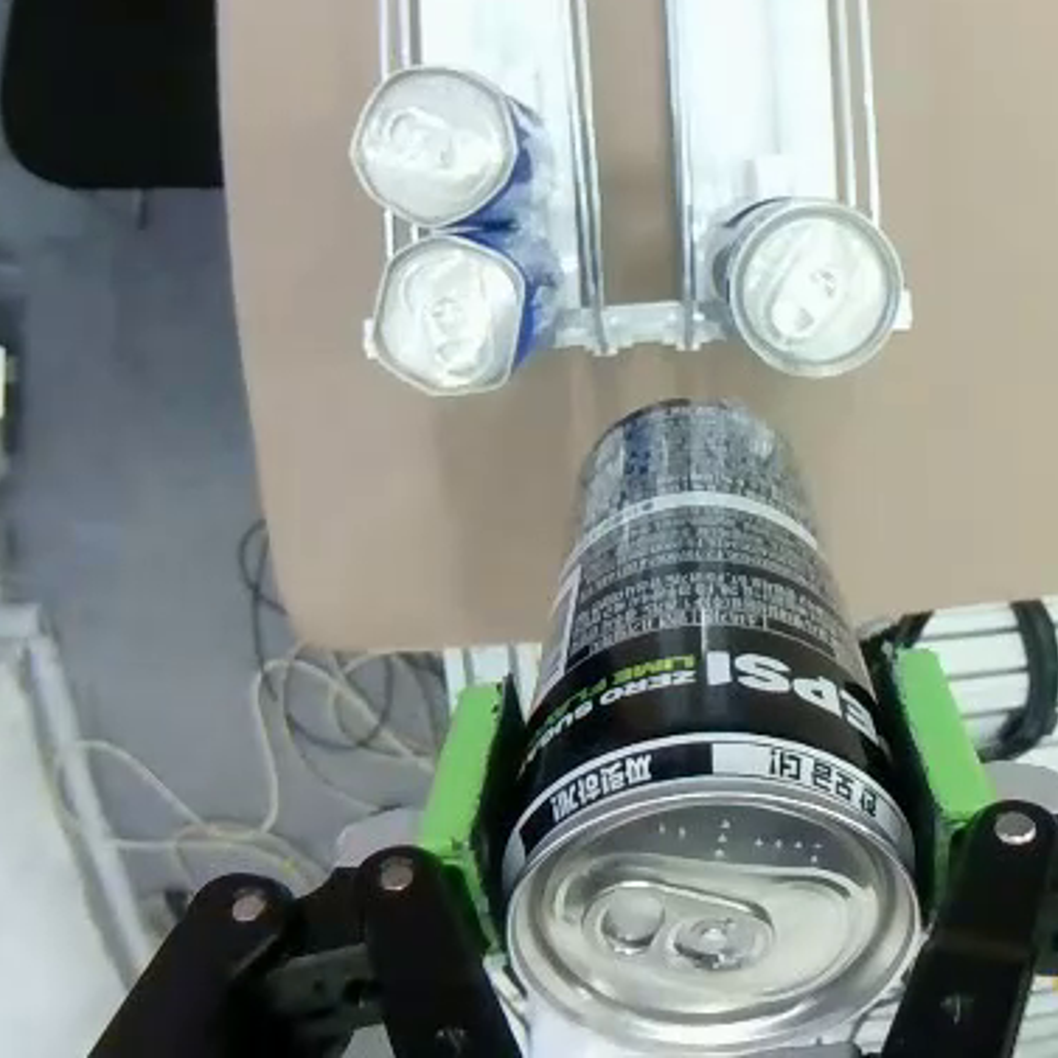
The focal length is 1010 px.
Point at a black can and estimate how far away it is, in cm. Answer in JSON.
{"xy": [705, 854], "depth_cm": 10.5}
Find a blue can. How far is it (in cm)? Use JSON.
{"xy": [444, 147], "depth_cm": 30.1}
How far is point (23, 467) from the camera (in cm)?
137.1
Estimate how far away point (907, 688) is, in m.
0.128
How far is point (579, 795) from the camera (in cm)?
10.8
